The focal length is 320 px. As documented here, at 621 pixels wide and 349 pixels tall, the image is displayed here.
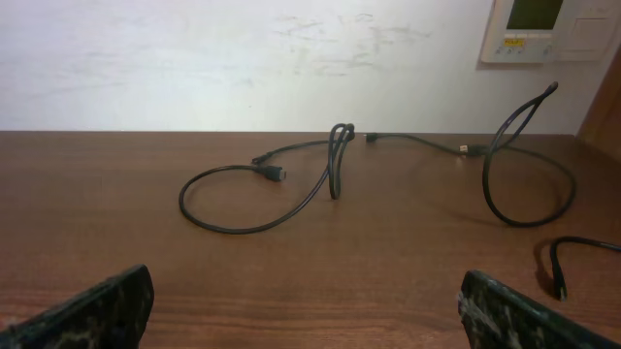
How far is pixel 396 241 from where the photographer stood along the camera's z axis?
35.9cm

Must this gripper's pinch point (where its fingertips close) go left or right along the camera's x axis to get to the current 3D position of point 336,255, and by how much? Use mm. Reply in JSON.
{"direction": "right", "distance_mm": 31}

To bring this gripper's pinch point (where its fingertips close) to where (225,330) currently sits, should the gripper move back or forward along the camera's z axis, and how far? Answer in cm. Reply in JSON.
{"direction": "forward", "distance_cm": 16.8}

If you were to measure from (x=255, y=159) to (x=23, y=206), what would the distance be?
12.33 inches

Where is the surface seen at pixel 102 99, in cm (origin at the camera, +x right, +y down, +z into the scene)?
(-38.6, -13.9, 58.6)

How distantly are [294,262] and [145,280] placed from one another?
24.9cm

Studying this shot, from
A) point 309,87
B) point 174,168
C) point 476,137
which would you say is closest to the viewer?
point 174,168

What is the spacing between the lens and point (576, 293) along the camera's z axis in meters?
0.301

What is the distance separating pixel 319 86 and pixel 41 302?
1.597 ft

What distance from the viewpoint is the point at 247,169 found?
0.497 meters

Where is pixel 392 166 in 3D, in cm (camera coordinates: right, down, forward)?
(13.8, -1.1, 51.5)

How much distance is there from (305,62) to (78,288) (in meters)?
0.458

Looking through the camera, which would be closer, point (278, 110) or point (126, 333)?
point (126, 333)

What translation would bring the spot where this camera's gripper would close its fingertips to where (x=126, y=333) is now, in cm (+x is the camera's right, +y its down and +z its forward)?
(-4.8, 0.8, -1.2)

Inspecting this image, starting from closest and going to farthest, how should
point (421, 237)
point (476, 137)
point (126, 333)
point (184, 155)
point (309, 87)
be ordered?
point (126, 333) → point (421, 237) → point (184, 155) → point (309, 87) → point (476, 137)

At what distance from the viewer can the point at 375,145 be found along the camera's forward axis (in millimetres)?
581

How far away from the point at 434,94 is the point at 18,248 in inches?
25.67

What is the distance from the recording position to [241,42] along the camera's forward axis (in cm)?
54.2

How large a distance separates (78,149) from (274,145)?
1.127 ft

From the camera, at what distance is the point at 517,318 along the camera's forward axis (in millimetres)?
70

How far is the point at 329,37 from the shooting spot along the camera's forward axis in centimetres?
54.1

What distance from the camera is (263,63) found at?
0.561m

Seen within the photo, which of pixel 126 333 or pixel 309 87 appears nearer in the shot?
pixel 126 333

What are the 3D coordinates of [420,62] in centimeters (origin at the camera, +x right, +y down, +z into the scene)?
(20.3, -19.9, 56.4)

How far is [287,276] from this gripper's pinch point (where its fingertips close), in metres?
0.229

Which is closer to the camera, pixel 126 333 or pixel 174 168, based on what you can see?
pixel 126 333

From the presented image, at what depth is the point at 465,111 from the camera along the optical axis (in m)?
0.611
